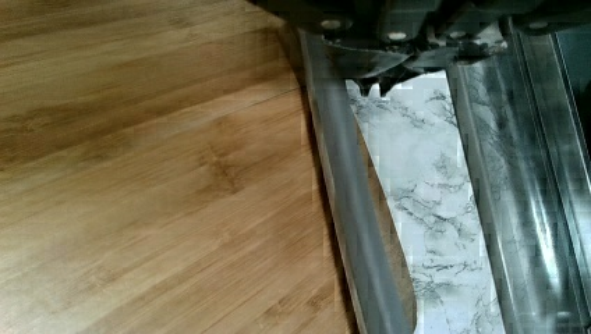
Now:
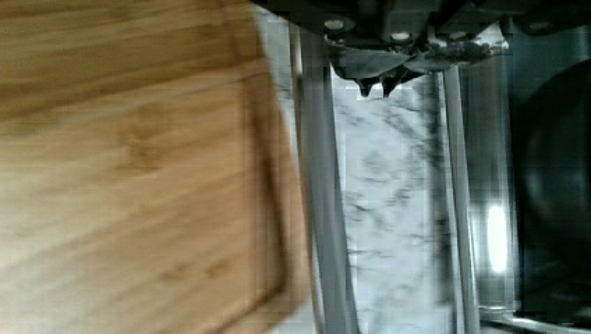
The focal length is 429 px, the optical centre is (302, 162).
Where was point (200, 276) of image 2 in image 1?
[304, 309]
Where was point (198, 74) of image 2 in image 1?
[267, 81]
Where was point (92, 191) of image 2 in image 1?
[179, 220]
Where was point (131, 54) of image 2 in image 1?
[199, 64]
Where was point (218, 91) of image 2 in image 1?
[289, 98]
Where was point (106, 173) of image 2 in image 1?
[191, 197]
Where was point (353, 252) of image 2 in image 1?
[442, 267]
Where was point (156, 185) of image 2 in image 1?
[244, 207]
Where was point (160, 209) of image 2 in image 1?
[252, 234]
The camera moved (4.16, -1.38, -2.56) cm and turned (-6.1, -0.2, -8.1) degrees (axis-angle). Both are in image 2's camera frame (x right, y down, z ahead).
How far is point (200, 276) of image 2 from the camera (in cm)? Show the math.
Same point in image 1: (304, 309)
Lens distortion: small
Without the rotation = (304, 309) rotated by (6.1, 0.2, 8.1) degrees = (288, 259)
Disparity in x = 288 - 200 = 88 px
Pixels from centre = 288 - 302 = -14 px
Depth = (focal length · move right - pixels from centre · move ahead) / disparity = (429 · 4.16 - (-14) · (-2.56)) / 88 = (1784.64 - 35.84) / 88 = 1748.8 / 88 = 19.9 cm
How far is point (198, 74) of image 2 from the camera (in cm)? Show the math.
Same point in image 1: (267, 81)
Lens distortion: small
Without the rotation = (267, 81) rotated by (6.1, 0.2, 8.1) degrees = (283, 29)
Disparity in x = 283 - 198 = 85 px
Pixels from centre = 283 - 302 = -19 px
Depth = (focal length · move right - pixels from centre · move ahead) / disparity = (429 · 4.16 - (-19) · (-2.56)) / 85 = (1784.64 - 48.64) / 85 = 1736 / 85 = 20.4 cm
